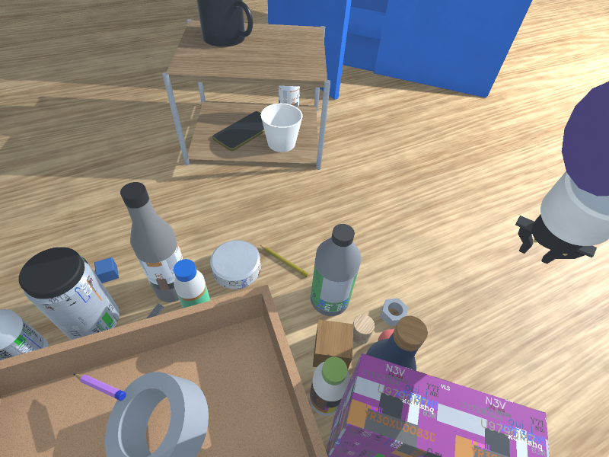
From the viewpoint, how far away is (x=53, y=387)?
535 mm

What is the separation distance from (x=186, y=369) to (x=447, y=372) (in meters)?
0.395

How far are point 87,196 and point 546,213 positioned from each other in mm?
791

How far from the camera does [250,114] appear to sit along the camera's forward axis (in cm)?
94.5

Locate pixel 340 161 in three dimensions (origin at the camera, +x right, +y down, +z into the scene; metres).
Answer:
(0.084, -0.156, 0.882)

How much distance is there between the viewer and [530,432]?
1.055ft

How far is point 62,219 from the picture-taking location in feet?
2.395

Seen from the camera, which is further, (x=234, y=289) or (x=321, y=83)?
(x=321, y=83)

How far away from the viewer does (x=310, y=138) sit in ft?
2.986

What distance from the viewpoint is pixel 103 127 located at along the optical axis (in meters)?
0.915

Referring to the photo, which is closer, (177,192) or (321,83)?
(321,83)

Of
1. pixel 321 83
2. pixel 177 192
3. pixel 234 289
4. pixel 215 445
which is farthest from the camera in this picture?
pixel 177 192

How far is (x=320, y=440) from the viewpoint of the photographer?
1.462 feet

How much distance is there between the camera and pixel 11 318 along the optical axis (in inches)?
19.73

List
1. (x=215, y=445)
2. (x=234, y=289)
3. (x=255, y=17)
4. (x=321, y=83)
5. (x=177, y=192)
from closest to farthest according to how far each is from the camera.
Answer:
(x=215, y=445)
(x=234, y=289)
(x=321, y=83)
(x=177, y=192)
(x=255, y=17)

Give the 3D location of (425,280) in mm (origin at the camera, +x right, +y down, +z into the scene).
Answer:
(219, 94, 684)

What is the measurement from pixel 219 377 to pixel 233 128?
1.894ft

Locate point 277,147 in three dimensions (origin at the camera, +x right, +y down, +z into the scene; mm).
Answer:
(-61, -183, 859)

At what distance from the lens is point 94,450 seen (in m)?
0.489

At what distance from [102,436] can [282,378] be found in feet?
0.811

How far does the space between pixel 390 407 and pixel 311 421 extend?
0.165 metres

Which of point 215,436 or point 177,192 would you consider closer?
point 215,436

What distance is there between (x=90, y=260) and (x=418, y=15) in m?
0.968
